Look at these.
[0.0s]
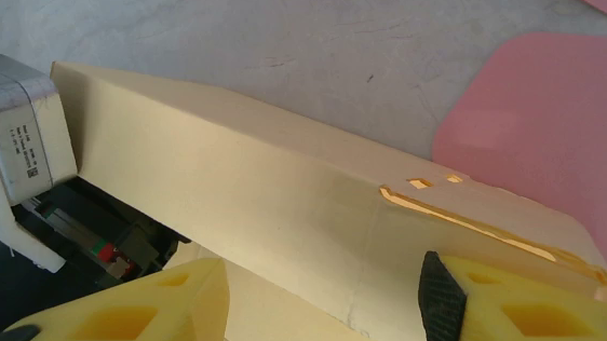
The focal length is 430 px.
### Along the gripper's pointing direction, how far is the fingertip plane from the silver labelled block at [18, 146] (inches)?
2.0 in

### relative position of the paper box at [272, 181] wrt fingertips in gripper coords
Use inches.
0.6 in left, then 0.2 in up, then 1.2 in forward

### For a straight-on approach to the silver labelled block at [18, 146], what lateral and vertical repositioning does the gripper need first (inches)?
3.9 in left, then 0.2 in up

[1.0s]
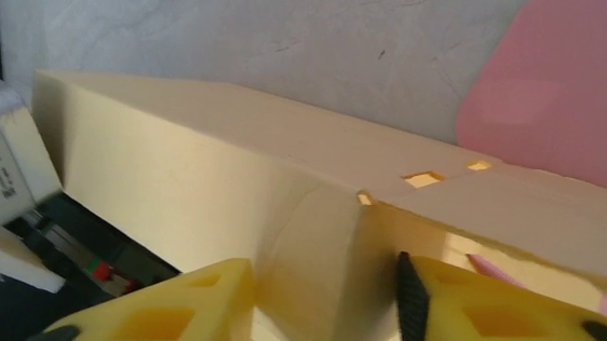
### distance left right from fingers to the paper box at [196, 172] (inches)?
1.3 in left

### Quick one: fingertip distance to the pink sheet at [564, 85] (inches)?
4.2 in

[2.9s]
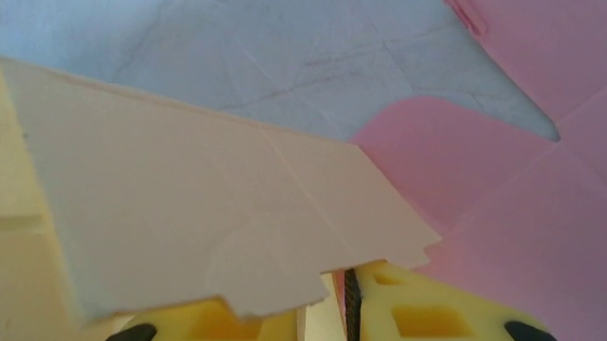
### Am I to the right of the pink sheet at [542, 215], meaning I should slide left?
no

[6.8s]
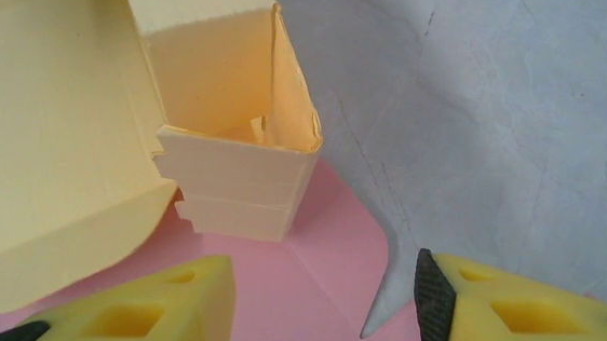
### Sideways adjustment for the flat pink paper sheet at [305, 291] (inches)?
0.3 in left

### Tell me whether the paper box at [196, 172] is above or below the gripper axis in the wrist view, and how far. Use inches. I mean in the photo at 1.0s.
0.5 in up

